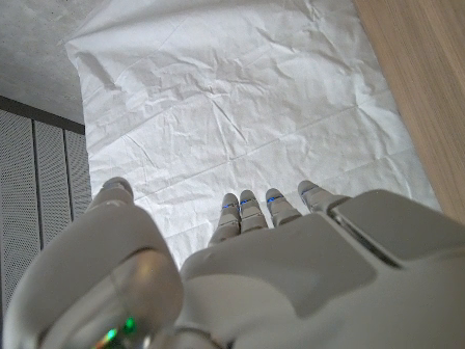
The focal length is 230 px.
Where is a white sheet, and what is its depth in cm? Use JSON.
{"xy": [239, 101], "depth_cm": 59.1}
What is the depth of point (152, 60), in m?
0.725
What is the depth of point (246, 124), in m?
0.576
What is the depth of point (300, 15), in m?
0.541
